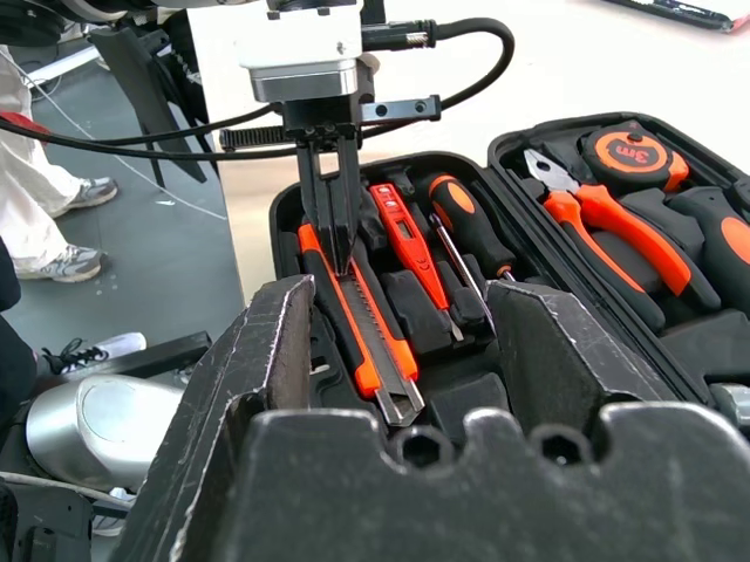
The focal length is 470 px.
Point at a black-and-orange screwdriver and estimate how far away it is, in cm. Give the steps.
Location: (459, 211)
Edges: (455, 239), (487, 217)
Apparent size = √((487 - 455)² + (239 - 217)²) = 39 px
Physical size ≈ 2.3 cm
Distance from the camera = focal length · physical size / apparent size = 470 · 2.3 / 39 = 27.7 cm
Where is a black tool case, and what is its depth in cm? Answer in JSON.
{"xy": [457, 371], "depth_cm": 22.8}
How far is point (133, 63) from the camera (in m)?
0.935
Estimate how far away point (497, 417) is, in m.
0.065
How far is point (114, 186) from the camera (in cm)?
154.9
